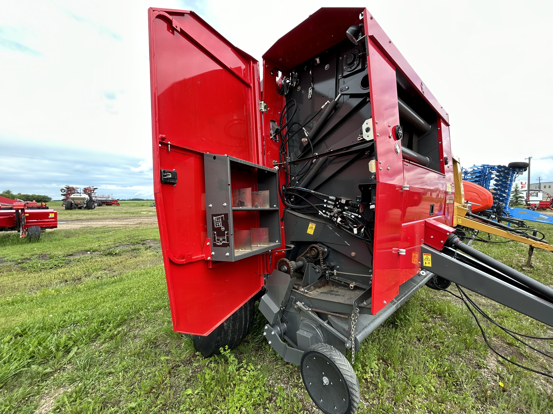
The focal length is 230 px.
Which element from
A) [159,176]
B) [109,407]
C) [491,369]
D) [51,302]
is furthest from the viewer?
[51,302]

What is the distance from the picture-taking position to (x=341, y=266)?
2400mm

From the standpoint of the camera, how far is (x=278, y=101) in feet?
9.08

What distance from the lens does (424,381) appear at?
2107 millimetres

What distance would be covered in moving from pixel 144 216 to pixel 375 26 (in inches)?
1015

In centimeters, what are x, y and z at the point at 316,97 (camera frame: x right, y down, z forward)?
(46, -126, 263)

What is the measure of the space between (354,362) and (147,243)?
9263 mm

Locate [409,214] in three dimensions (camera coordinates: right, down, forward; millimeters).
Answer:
(1305, 73, 2244)

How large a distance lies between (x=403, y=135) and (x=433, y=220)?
1328mm

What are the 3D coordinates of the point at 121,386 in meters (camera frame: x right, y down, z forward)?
(-1.39, 1.61, 2.05)

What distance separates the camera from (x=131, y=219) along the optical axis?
20.1 m

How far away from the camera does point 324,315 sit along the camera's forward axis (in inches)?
80.7

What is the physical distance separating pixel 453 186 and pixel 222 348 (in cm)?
420

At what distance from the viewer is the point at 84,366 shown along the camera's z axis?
2.30m

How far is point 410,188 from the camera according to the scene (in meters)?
2.21

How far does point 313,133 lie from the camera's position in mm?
2584

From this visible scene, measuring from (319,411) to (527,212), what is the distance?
9.29 meters

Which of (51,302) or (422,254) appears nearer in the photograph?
(422,254)

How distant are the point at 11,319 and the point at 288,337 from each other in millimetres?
3863

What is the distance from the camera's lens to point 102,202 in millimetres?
42406

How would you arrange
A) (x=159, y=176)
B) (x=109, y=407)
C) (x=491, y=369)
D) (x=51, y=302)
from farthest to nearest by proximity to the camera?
(x=51, y=302), (x=491, y=369), (x=109, y=407), (x=159, y=176)

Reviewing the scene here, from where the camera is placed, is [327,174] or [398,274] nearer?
[398,274]

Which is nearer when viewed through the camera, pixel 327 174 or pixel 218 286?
pixel 218 286
